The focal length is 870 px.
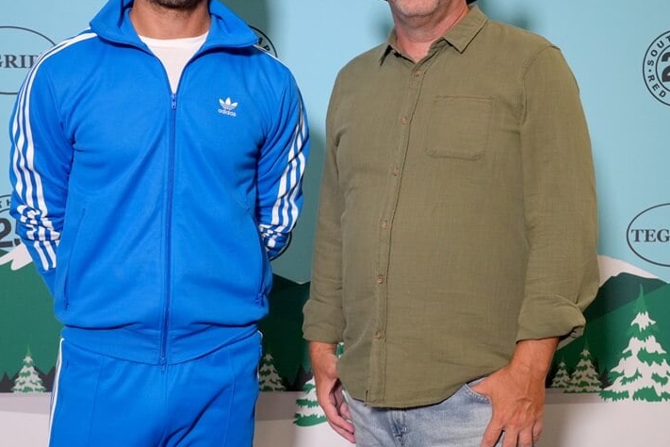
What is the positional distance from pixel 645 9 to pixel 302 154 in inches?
44.2

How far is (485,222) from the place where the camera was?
1.54m

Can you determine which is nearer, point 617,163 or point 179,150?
point 179,150

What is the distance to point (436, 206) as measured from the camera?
1.55 m

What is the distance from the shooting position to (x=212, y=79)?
1.68 meters

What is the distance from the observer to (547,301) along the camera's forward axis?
4.80 feet

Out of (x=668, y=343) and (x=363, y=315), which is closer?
(x=363, y=315)

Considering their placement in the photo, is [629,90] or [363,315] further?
[629,90]

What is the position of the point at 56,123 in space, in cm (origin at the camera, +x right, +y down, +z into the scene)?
(-53, -19, 165)

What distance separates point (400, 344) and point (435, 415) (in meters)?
0.14

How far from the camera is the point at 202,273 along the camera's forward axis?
5.32 ft

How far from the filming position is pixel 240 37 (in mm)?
1717

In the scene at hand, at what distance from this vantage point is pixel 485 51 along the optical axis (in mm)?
1596

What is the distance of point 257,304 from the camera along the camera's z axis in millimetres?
1718

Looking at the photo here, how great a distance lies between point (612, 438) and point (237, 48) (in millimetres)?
1519

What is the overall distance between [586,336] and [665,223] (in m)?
0.38

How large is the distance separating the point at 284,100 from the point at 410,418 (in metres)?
0.68

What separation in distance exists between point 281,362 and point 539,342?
1031mm

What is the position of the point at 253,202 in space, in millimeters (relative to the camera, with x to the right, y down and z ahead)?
(-165, -43, 1748)

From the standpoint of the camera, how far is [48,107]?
5.41ft

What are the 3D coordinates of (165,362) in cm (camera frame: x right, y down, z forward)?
(-31, 25, 162)
